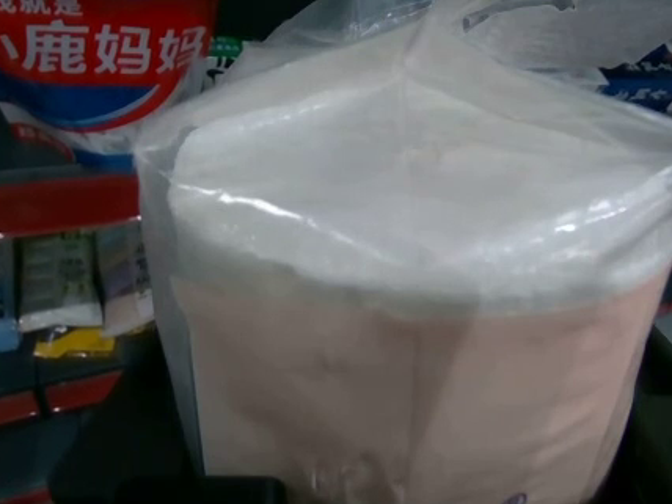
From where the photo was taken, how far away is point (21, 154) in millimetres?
370

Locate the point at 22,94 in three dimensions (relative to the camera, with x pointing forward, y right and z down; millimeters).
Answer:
(329, -195, -98)

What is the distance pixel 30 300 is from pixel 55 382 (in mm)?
111

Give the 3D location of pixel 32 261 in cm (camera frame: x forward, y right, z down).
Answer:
(70.0, -40.4, 1.3)

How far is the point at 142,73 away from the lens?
327 millimetres

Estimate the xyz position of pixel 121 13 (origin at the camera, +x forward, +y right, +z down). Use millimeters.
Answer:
(299, -122, -136)

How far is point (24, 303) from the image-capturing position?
0.68 m

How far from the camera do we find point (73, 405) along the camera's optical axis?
0.69 m

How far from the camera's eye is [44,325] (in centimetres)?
67.9

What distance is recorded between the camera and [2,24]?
0.944 ft

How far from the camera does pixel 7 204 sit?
1.185ft

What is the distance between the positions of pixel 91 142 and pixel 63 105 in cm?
3.1

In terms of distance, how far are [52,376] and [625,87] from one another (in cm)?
77.3

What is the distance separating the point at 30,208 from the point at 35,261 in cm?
38.4

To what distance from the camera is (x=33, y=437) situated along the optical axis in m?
0.97

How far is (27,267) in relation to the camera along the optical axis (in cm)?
69.4

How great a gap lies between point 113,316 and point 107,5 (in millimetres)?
491
